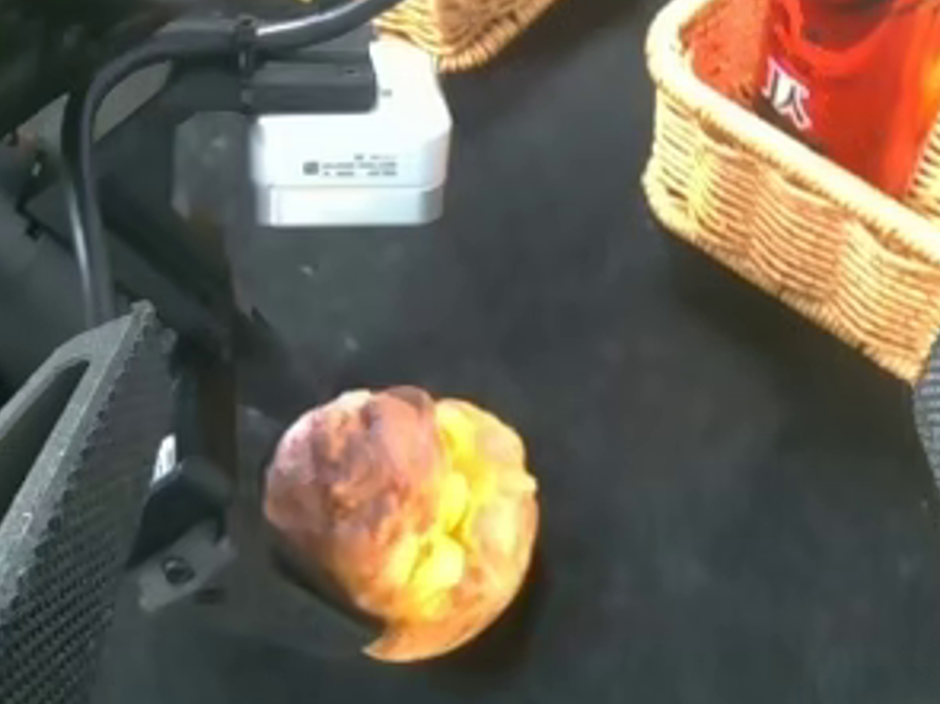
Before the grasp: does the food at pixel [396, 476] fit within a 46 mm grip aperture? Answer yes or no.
no

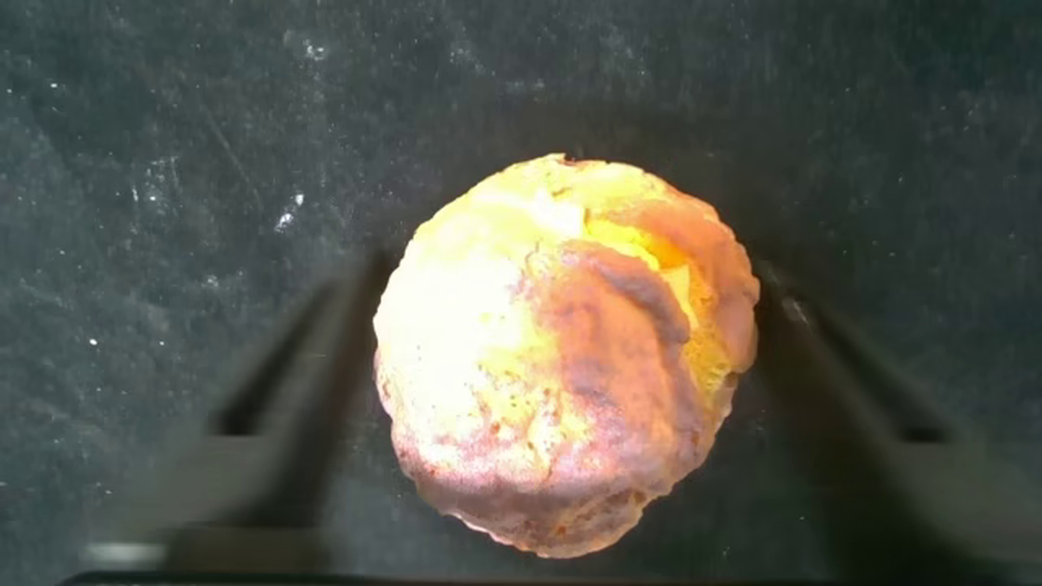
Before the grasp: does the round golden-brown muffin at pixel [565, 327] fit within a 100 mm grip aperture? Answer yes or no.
yes

